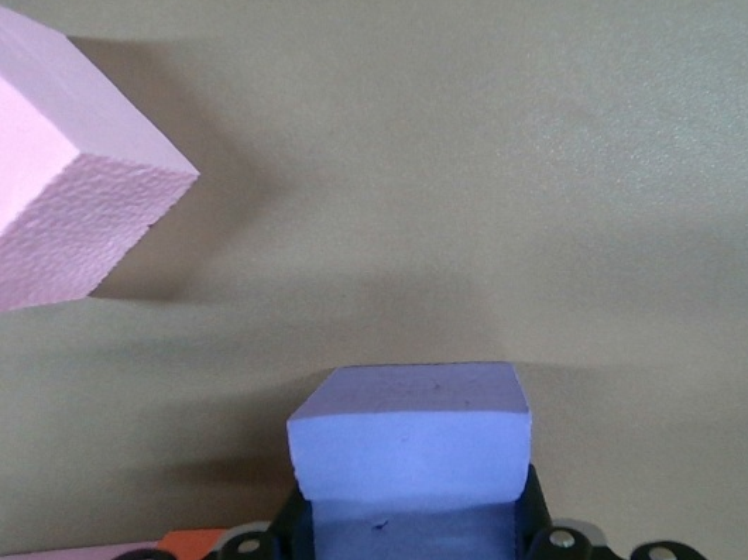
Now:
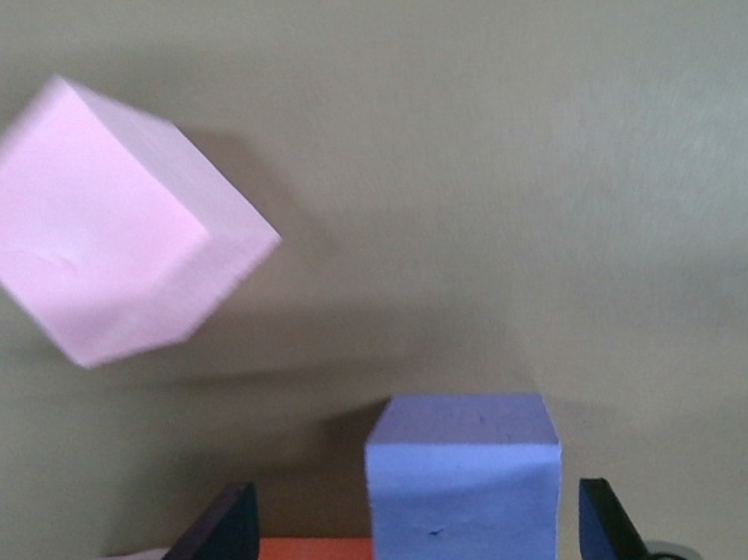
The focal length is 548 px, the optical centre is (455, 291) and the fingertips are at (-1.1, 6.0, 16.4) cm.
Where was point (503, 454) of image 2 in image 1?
[458, 424]
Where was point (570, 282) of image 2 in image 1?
[548, 232]
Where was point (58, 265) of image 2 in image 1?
out of view
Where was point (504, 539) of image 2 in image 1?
[459, 532]
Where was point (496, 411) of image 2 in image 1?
[456, 378]
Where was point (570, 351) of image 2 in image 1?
[546, 312]
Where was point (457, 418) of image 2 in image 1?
[408, 386]
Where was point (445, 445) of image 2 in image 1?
[387, 413]
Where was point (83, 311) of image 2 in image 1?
out of view
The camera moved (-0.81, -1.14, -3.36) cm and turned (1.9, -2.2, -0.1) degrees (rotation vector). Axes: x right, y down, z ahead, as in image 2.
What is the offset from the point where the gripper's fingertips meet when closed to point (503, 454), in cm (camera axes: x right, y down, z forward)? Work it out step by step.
In image 1: (458, 424)
Lens distortion: small
Without the rotation = (458, 424) rotated by (-1.9, 2.2, 0.1) degrees = (479, 444)
Parallax in x = 479 − 503 = -24 px
Pixels from centre = 479 − 455 = 24 px
Depth = (focal length × move right − pixels from centre × move ahead) / parallax = (548 × (-0.81) − 24 × (-3.36)) / (-24) = (-443.88 − (-80.64)) / (-24) = -363.24 / (-24) = 15.1 cm
Right of the camera = (x − centre x) × depth / focal length = (503 − 455) × 15.1 / 548 = 1.3 cm
Down from the camera = (y − centre y) × depth / focal length = (454 − 291) × 15.1 / 548 = 4.5 cm
Offset = (right, down, depth) − fingertips = (1.3, 4.5, 15.1) − (-1.1, 6.0, 16.4) = (2.4, -1.5, -1.3) cm
If I closed now, would that point be between the fingertips? maybe
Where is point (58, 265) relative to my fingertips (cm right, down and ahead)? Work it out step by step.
In image 1: out of view, so can't triangulate
Estimated depth ≈ 16.2 cm
Right of the camera ≈ -11.9 cm
Down from the camera ≈ -0.8 cm
Offset = (right, down, depth) − fingertips = (-11.9, -0.8, 16.2) − (-1.1, 6.0, 16.4) = (-10.8, -6.8, -0.2) cm
If I closed now, would that point be between the fingertips? no
